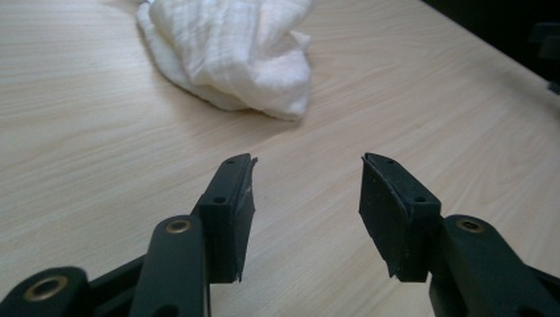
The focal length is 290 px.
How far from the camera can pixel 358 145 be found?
0.229 meters

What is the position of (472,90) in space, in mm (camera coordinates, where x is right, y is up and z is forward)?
(263, 94, 390)

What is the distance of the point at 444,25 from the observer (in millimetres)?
567

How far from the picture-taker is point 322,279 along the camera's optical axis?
14.9cm

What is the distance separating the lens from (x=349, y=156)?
21.8 centimetres

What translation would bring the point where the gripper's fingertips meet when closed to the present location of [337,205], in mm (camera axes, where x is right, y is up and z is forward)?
(27, -22, 70)

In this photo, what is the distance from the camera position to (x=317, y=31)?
13.75 inches

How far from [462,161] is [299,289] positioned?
0.211 meters

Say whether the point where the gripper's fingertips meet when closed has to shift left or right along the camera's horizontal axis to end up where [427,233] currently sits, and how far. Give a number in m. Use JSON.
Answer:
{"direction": "right", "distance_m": 0.027}

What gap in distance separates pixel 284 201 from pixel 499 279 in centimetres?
12.7

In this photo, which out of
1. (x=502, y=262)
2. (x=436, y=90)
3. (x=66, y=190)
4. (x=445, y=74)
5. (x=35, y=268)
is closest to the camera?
(x=502, y=262)

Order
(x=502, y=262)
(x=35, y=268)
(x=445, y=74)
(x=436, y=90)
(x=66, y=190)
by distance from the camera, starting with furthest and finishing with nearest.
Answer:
(x=445, y=74) → (x=436, y=90) → (x=66, y=190) → (x=35, y=268) → (x=502, y=262)

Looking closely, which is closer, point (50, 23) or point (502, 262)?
point (502, 262)

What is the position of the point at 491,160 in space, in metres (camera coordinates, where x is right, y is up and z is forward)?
(0.211, -0.002, 0.284)

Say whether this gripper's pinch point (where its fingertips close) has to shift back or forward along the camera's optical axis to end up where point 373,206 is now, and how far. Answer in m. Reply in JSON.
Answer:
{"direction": "back", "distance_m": 0.025}

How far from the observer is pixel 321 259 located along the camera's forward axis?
0.156 meters

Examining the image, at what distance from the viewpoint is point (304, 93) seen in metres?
0.227

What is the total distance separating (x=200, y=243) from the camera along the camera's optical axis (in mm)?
62

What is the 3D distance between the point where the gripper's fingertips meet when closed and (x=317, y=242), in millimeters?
63

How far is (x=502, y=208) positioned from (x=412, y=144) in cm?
8.8

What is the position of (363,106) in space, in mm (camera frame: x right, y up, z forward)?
(79, 50, 271)

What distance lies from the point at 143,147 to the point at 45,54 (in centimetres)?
9.9

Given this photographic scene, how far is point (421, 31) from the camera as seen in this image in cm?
49.6

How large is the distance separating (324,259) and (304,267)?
0.013m

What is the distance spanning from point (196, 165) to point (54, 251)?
0.075 metres

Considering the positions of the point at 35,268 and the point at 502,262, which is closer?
the point at 502,262

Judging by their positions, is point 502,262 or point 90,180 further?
point 90,180
